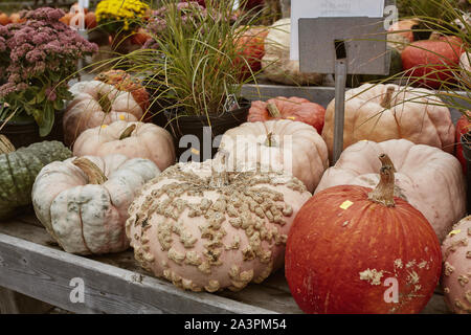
**Please tell me the depth of the metal stake as seen from the camera.**
4.7 ft.

**How much distance lies between the dark plastic pot @ 202,134 and the orange pumpkin @ 362,251, point to point?**
2.0 ft.

**Where along the depth axis is the bumpy gourd @ 214,225, counting from the camera?**
3.9 ft.

**Tell me how far into the scene the peach colored squash @ 411,178 sits, measured from the camera.**
4.3 ft.

**Compute the depth difference, the dark plastic pot @ 202,134 minus the spot at 443,163.**
0.8 ft.

**Estimate how far from the lens the dried stem on pumpkin @ 384,183 is.**
3.6 ft.

